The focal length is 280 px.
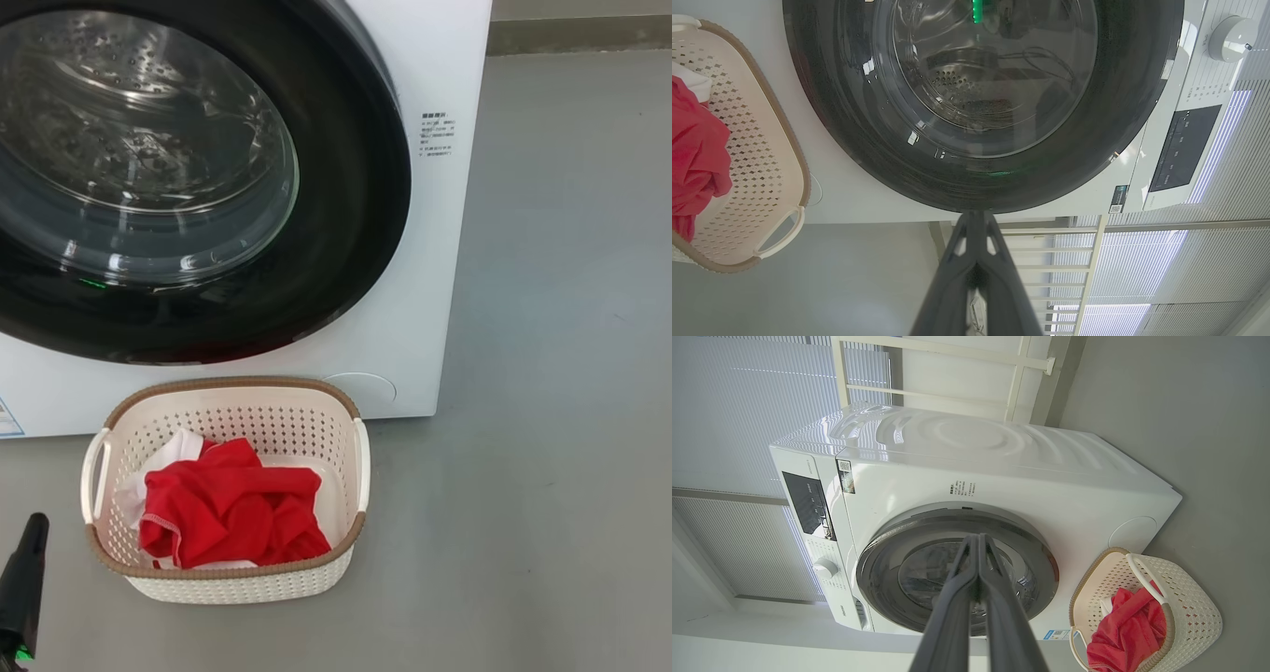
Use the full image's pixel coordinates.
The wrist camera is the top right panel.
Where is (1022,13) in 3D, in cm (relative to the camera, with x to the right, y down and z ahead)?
(7.1, -21.1, 37.4)

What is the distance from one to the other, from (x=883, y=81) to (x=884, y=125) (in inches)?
2.69

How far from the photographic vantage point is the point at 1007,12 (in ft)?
1.237

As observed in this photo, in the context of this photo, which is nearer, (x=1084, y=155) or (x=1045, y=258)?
(x=1084, y=155)

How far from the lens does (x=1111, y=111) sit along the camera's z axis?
1.201ft

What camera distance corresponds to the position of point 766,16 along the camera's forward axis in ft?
1.192

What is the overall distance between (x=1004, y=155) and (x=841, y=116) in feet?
0.810

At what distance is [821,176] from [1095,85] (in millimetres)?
487

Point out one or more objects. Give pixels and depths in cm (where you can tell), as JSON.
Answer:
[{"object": "door", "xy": [1139, 106]}, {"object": "railing", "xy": [1091, 269], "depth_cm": 187.0}]

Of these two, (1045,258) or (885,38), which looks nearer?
(885,38)

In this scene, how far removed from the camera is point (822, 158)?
48.7cm

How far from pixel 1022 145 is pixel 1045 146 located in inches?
1.66

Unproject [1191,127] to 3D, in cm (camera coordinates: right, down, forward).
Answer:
(32.4, -5.9, 39.0)

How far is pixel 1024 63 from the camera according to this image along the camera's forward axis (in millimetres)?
404

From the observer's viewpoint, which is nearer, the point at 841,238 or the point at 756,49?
the point at 756,49

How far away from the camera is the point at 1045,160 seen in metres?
0.418

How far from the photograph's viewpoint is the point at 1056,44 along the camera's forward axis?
15.07 inches

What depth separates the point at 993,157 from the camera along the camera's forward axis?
428 millimetres
